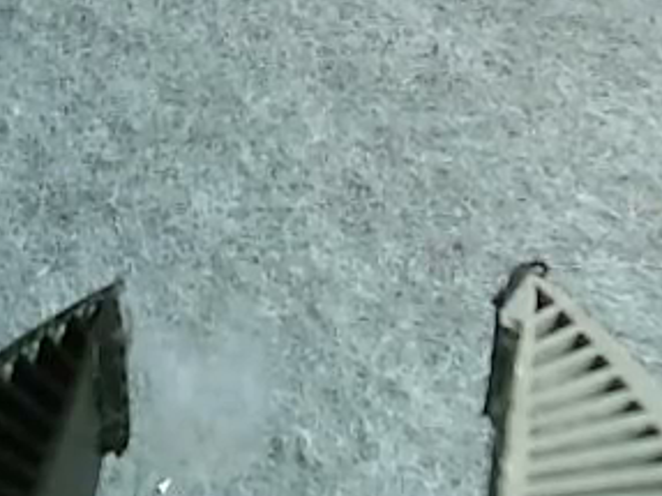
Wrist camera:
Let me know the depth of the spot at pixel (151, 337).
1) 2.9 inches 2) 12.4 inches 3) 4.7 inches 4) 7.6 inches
4)
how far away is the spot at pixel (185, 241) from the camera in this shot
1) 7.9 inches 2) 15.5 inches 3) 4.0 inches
1)
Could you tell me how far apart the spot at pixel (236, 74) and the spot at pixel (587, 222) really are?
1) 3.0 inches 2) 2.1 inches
1)
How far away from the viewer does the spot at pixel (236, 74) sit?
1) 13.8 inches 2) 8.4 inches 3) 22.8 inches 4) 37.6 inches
2)
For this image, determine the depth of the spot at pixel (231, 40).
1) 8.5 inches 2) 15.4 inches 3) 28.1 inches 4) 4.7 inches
1)
